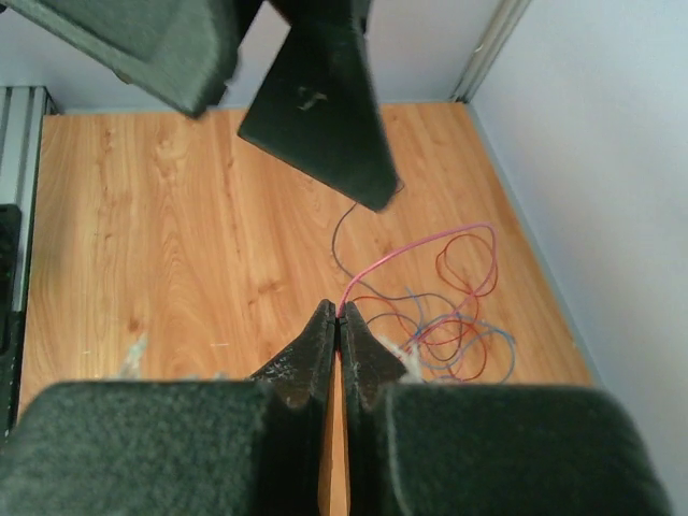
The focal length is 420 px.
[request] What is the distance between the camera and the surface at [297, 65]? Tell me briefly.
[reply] The surface at [297, 65] appears at a camera distance of 161 mm.
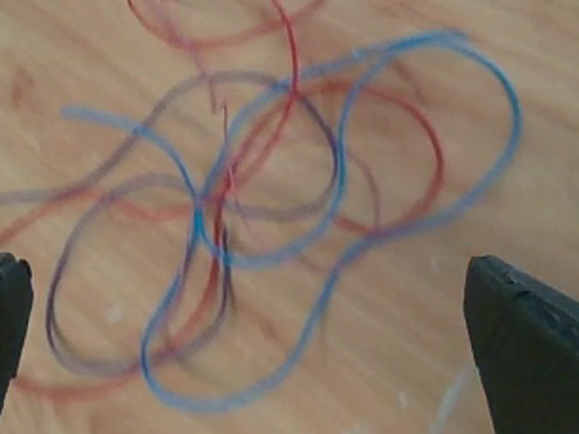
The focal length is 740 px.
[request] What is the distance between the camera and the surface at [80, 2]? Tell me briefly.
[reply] The surface at [80, 2] appears at a camera distance of 394 mm.
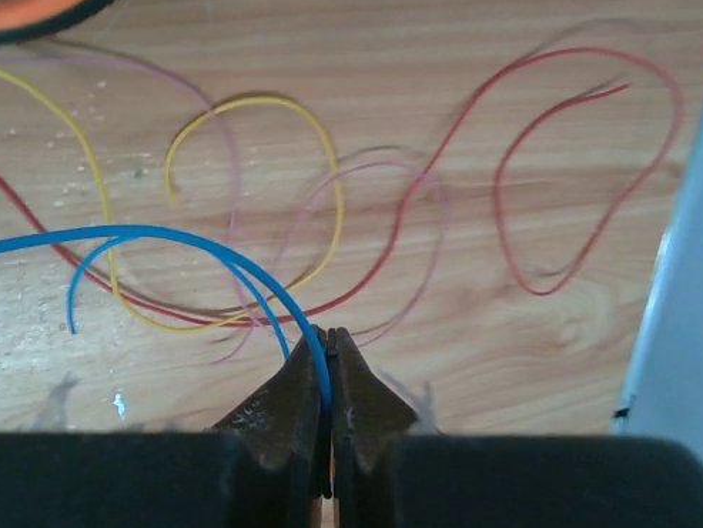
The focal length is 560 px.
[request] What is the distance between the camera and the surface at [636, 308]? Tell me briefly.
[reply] The surface at [636, 308] appears at a camera distance of 331 mm.
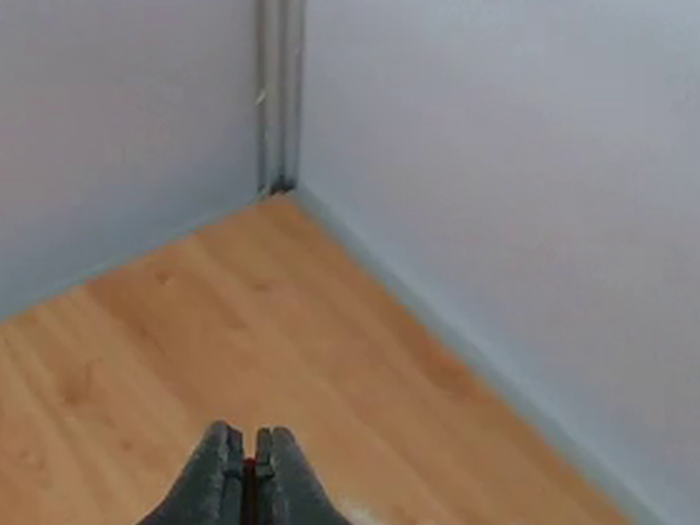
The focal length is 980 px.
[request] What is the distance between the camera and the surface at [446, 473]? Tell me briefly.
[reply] The surface at [446, 473] appears at a camera distance of 731 mm.
